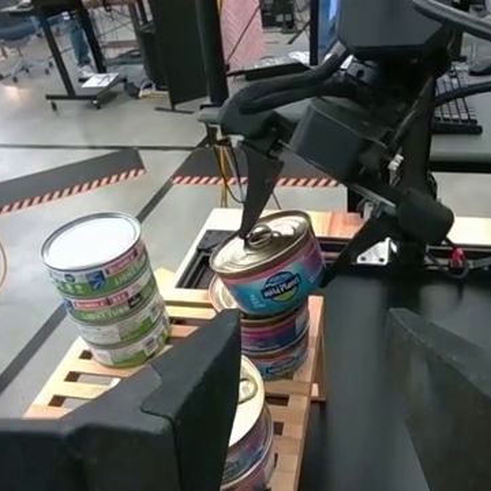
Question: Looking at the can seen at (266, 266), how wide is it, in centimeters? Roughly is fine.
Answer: 8 centimeters

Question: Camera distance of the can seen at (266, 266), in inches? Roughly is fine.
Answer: 13 inches

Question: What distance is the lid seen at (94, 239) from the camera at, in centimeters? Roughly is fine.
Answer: 39 centimeters

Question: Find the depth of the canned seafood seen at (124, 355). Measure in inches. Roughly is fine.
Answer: 16 inches

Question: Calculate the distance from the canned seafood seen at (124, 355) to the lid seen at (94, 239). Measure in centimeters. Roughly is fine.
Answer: 11 centimeters

